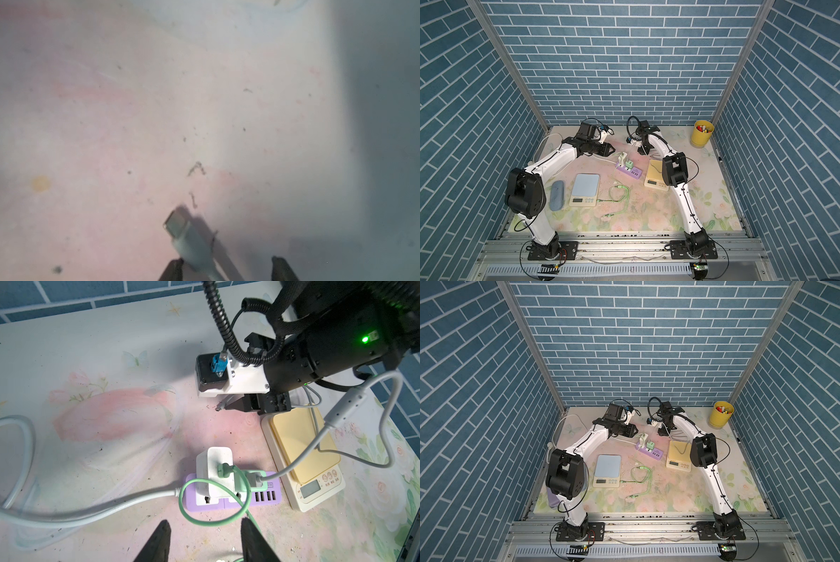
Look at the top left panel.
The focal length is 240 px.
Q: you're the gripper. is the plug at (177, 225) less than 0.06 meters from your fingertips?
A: yes
